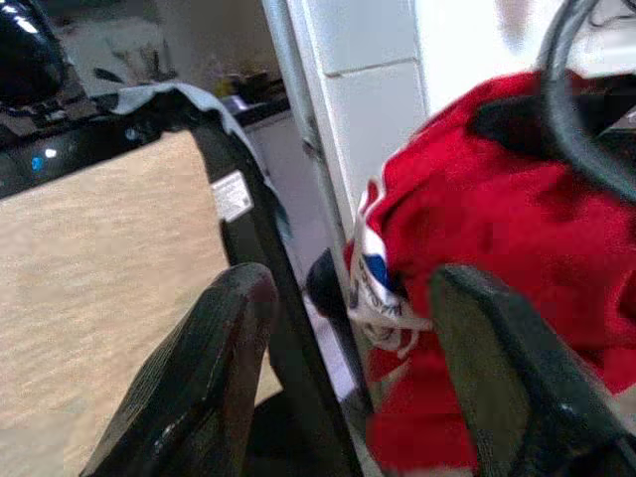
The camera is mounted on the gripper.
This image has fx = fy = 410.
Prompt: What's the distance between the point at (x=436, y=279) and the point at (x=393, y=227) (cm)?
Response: 9.9 centimetres

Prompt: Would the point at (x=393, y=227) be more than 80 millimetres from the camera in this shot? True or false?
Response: true

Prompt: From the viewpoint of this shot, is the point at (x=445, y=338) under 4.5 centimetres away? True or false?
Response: false

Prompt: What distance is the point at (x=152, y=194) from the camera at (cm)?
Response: 36.4 centimetres

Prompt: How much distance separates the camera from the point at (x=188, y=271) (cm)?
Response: 39.0 centimetres

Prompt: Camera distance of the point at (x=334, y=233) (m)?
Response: 0.530 metres

